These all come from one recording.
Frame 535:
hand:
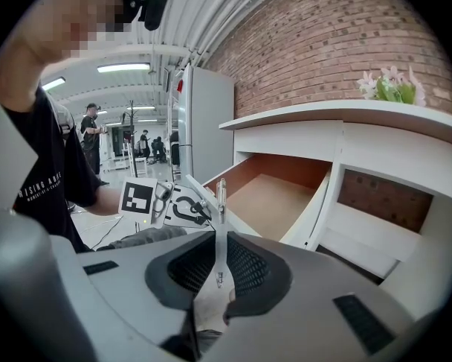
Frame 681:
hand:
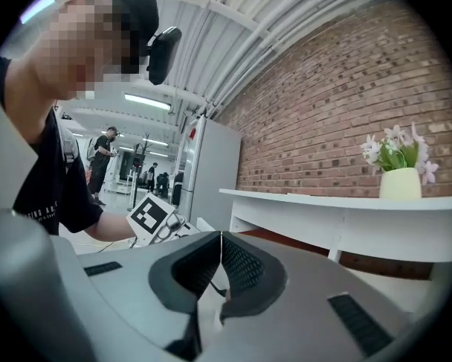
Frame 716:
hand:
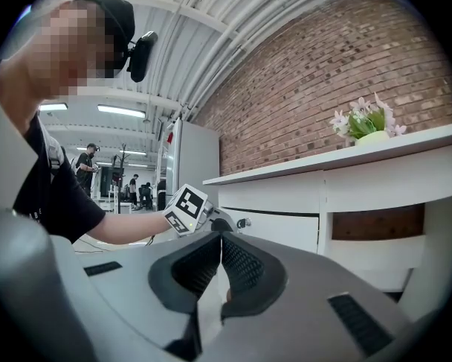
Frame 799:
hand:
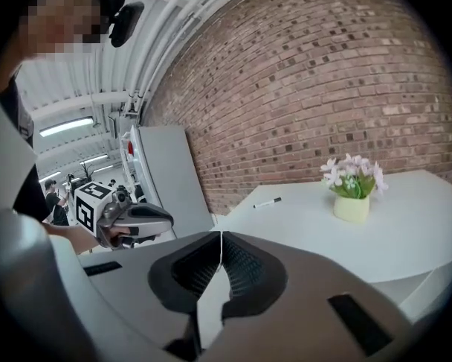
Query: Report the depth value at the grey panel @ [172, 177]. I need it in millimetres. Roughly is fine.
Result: 1087 mm
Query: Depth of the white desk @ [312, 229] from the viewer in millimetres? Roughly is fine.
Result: 293 mm
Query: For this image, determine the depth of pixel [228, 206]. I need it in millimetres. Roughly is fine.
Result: 1176 mm
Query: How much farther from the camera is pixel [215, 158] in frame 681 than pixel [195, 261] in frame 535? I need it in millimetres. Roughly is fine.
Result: 1198 mm
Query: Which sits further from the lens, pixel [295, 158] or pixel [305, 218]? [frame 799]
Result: pixel [295, 158]
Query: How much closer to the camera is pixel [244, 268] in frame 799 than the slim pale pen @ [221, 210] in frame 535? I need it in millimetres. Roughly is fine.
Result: 48 mm
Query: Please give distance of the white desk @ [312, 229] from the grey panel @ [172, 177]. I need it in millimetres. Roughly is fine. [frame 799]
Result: 1156 mm
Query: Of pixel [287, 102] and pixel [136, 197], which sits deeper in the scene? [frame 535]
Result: pixel [287, 102]
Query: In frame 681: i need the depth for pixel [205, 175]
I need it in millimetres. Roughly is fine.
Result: 1210 mm
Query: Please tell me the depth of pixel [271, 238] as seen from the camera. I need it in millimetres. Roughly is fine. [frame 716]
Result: 248 mm
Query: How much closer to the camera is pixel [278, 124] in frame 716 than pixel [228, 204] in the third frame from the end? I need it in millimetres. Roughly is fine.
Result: 504 mm
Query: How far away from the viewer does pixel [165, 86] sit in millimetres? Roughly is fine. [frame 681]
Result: 2001 mm
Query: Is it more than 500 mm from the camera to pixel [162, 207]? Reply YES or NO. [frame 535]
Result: NO
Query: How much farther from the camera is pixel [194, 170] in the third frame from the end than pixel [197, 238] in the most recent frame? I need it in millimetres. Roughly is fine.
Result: 1053 mm
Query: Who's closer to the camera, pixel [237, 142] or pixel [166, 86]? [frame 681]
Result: pixel [237, 142]
